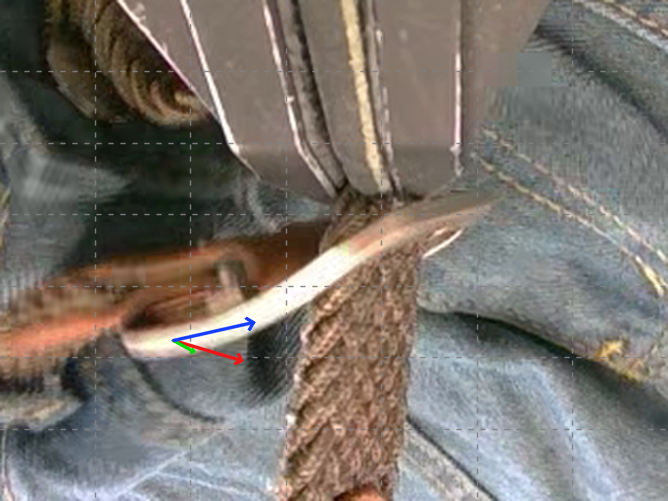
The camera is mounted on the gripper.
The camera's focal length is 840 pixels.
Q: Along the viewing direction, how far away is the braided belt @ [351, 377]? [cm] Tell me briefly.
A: 9.1 cm from the camera.
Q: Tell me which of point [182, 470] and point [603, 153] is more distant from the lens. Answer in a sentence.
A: Point [182, 470] is more distant.
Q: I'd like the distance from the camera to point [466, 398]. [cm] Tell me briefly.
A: 20.8 cm or so.
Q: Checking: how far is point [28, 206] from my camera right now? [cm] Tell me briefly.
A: 10.0 cm or so.
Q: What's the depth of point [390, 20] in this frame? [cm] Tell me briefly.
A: 6.1 cm or so.
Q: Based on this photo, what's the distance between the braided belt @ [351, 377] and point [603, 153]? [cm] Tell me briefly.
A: Close to 8.6 cm.
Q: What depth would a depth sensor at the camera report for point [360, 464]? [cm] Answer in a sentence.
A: I'd estimate 9.4 cm.
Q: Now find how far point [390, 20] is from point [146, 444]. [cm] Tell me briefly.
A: Straight line: 9.4 cm.
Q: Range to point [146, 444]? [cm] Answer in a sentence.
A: Its depth is about 13.5 cm.
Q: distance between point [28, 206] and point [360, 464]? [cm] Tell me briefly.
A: Around 4.8 cm.
